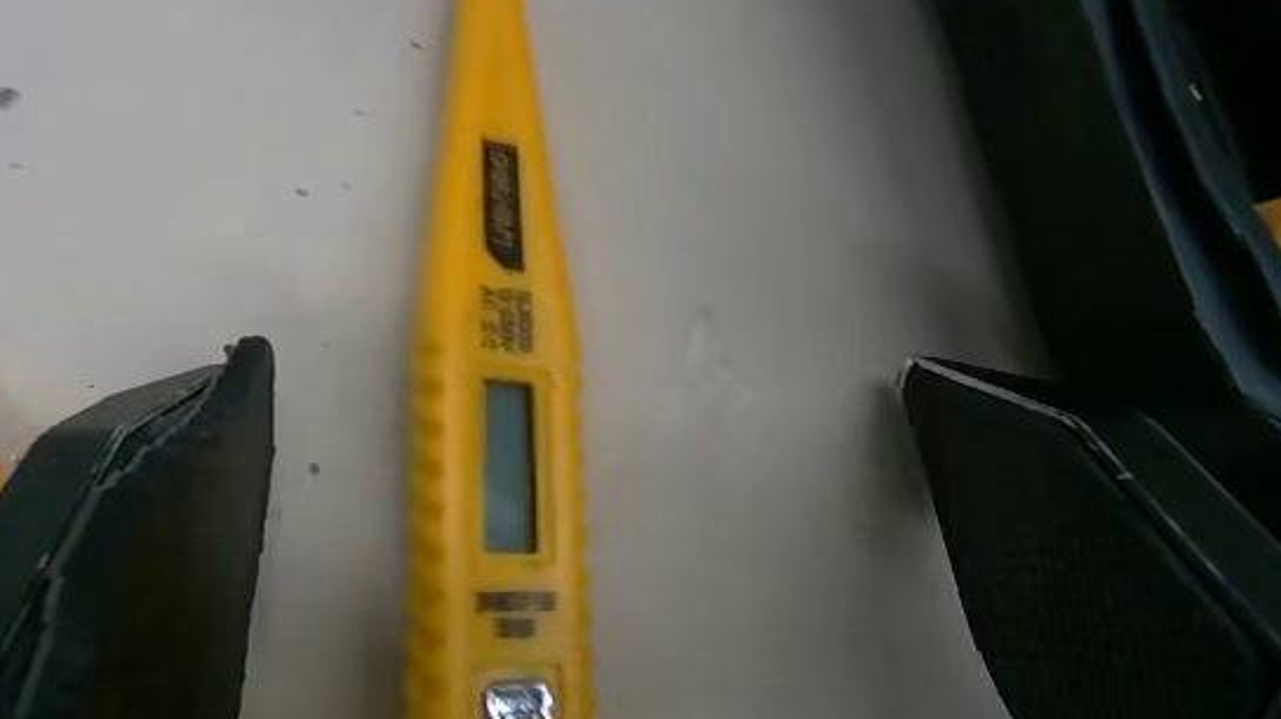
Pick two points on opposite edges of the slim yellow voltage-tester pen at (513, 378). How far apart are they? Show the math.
Actual span ~ 1.8 cm
Edges: (413, 380), (580, 377)
Span in the image = sqrt((580 - 413)**2 + (380 - 377)**2) = 167 px
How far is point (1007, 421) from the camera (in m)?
0.081
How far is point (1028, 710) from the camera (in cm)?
7.8
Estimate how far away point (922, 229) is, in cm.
10.8
